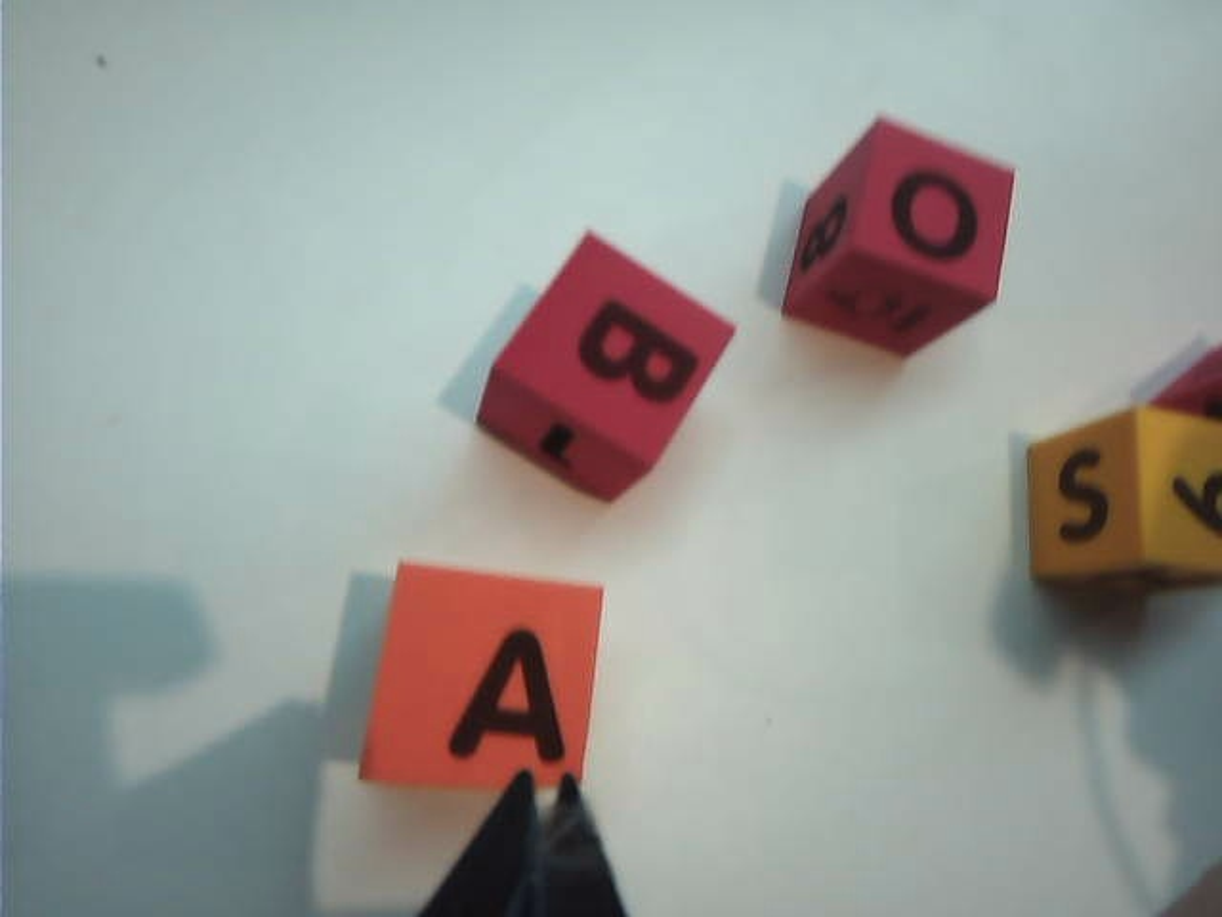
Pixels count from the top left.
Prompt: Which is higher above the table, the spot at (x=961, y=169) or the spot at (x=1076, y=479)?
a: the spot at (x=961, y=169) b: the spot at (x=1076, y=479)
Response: a

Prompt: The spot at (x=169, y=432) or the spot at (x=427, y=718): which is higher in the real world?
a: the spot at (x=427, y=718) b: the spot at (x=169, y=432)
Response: a

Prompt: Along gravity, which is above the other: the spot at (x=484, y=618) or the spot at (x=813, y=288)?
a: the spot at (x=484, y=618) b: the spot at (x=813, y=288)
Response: a

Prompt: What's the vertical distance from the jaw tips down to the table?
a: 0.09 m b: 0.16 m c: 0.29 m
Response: b

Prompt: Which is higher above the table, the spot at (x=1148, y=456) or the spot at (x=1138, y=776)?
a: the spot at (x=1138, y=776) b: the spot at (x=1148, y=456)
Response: b

